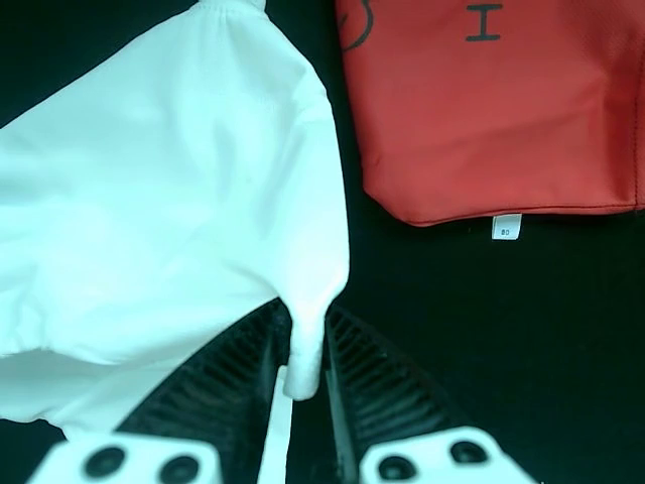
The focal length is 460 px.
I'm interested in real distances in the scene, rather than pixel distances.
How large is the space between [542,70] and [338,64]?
9.8 cm

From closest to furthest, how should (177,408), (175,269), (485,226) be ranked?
(177,408)
(175,269)
(485,226)

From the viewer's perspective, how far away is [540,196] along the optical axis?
22.6 cm

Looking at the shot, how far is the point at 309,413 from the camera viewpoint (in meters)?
0.252

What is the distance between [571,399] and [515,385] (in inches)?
1.37

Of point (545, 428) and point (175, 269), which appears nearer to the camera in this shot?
point (175, 269)

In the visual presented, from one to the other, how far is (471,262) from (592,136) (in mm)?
84

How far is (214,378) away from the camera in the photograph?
9.8 centimetres

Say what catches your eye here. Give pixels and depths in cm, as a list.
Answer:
- white shirt (152,202): 20.6 cm
- folded red shirt (484,112): 21.7 cm

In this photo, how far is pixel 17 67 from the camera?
228mm

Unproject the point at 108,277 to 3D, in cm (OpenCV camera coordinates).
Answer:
(-9.3, 1.9, 20.4)

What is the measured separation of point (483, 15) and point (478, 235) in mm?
108

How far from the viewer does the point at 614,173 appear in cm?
22.4

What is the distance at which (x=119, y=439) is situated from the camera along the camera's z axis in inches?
3.01

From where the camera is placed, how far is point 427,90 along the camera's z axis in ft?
0.704

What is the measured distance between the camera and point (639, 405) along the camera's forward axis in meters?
0.264

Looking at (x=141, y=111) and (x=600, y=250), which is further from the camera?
(x=600, y=250)

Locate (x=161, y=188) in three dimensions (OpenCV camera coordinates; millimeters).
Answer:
(-70, -21, 206)
